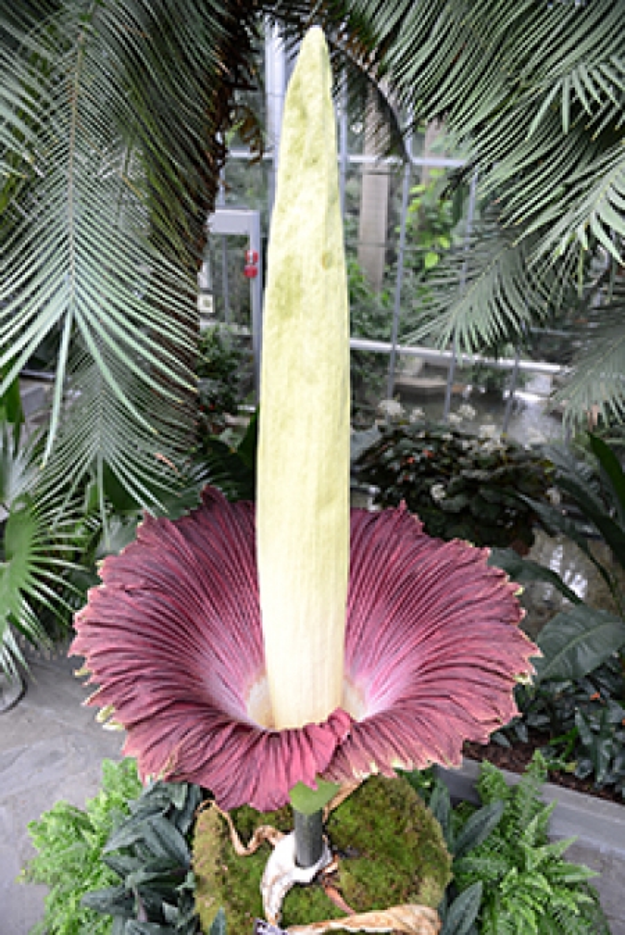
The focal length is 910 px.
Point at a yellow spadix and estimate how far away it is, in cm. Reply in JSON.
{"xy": [307, 411], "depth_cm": 144.4}
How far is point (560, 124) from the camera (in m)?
2.244
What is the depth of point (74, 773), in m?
3.288
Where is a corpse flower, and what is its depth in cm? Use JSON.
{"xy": [300, 571], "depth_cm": 152.8}
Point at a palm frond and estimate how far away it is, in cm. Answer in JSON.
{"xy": [482, 293], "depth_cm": 290.9}
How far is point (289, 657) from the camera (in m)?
1.594
